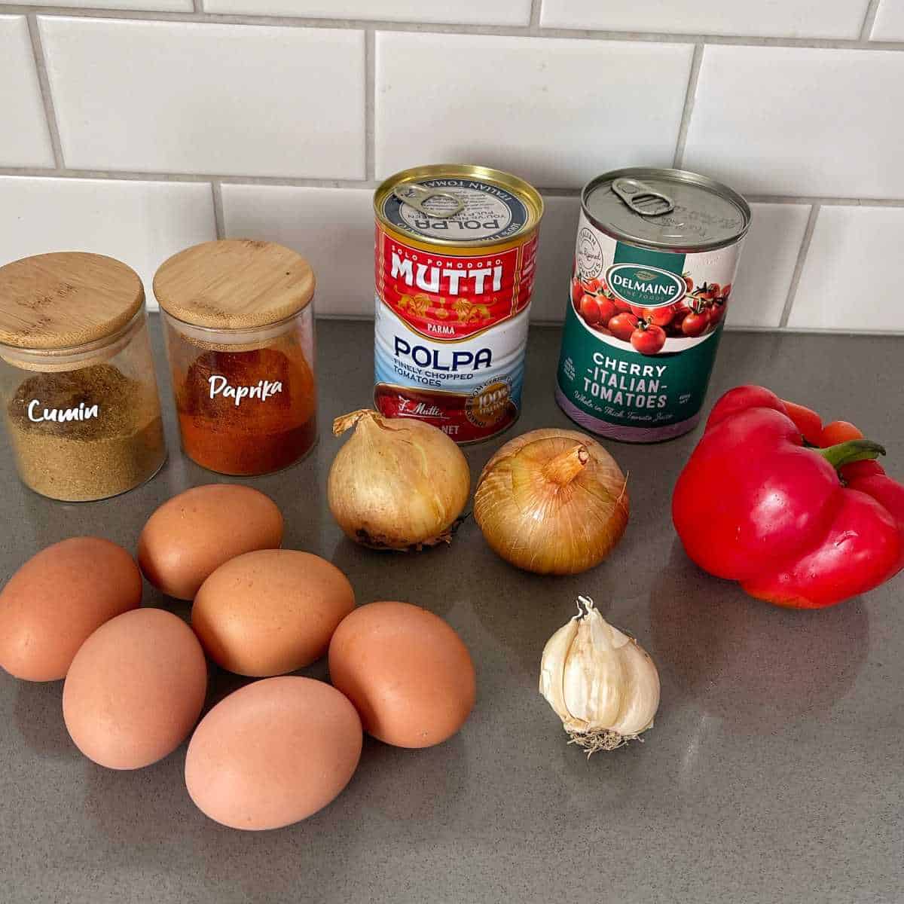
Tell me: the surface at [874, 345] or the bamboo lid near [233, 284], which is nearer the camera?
The bamboo lid near [233, 284].
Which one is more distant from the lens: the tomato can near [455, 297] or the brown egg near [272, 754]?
The tomato can.
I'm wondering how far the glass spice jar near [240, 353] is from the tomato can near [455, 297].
3.7 in.
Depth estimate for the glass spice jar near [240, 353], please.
24.9 in.
